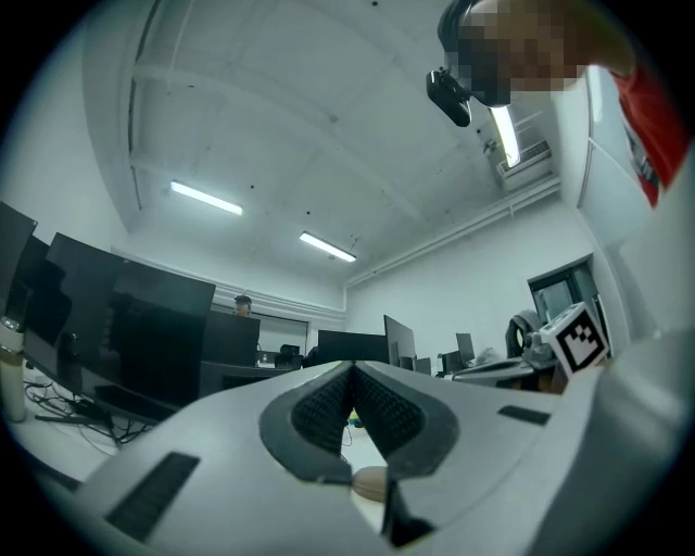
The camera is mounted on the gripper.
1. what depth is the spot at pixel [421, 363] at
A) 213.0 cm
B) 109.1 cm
B
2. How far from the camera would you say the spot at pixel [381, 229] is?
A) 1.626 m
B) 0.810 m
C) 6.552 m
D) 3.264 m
D
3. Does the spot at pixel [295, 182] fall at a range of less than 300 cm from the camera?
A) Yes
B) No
A
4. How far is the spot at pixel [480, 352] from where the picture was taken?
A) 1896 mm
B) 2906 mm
A
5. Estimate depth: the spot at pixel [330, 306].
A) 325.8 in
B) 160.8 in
B
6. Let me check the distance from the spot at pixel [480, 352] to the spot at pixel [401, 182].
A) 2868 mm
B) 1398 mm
A
